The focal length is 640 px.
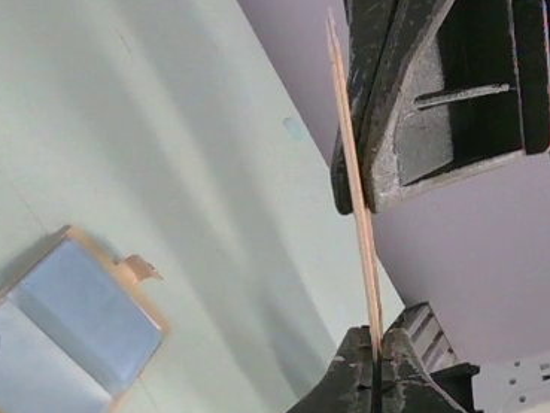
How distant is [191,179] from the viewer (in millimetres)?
614

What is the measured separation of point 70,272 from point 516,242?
1.846ft

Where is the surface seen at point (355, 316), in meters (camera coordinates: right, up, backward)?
(0.093, -0.127, -0.725)

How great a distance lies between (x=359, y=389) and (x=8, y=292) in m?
0.364

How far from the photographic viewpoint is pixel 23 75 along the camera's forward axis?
0.520 m

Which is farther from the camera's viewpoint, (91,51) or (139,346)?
(91,51)

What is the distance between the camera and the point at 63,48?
0.565m

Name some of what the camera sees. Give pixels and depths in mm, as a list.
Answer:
- card (355,188): 156 mm

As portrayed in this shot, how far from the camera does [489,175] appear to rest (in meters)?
0.790

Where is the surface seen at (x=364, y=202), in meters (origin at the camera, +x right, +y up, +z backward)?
(0.023, 0.001, -0.158)

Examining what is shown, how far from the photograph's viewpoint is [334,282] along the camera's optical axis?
723 millimetres

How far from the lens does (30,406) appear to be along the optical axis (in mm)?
394

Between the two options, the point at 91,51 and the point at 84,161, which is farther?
the point at 91,51

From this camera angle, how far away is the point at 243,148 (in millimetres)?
705

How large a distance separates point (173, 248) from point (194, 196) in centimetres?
6.8

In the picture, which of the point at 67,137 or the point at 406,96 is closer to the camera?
the point at 406,96

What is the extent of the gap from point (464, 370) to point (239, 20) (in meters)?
0.505

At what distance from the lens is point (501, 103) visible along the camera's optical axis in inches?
8.00
